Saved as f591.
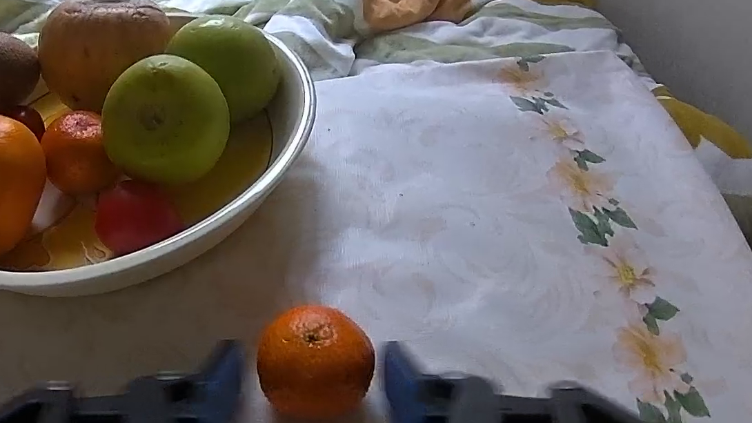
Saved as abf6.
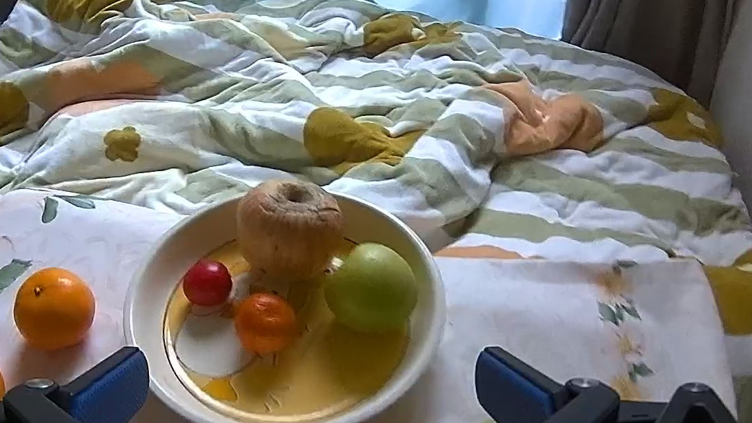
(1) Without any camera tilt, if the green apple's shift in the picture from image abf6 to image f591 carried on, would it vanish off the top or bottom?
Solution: Top
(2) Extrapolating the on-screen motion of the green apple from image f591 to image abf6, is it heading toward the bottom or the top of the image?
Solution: The bottom
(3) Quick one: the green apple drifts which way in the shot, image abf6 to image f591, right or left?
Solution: Left
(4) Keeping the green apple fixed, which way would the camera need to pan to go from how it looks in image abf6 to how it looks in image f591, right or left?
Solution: Right
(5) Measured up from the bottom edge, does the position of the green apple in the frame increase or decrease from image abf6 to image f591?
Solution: Increase
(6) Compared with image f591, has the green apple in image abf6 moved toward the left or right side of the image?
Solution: Right
